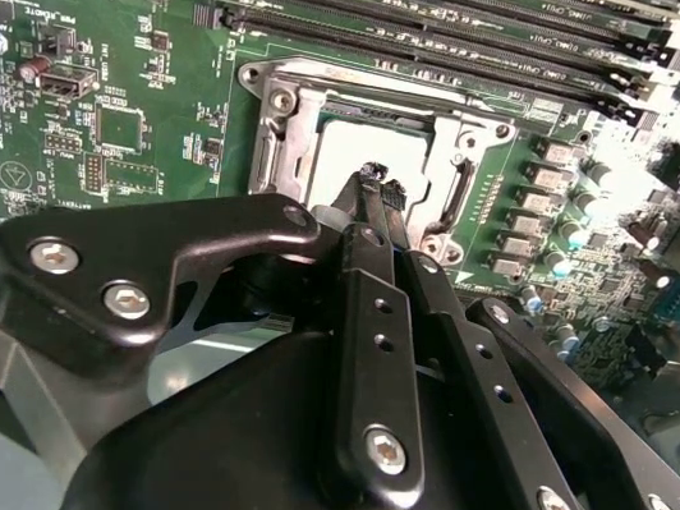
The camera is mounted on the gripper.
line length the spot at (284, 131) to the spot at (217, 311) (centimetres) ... 9.5
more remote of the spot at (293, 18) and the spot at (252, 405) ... spot at (293, 18)
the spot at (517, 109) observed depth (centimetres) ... 18.4
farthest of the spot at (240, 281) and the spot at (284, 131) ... spot at (284, 131)
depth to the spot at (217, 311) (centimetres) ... 10.8
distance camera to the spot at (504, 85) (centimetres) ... 17.6
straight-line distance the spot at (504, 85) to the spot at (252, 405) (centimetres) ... 15.0
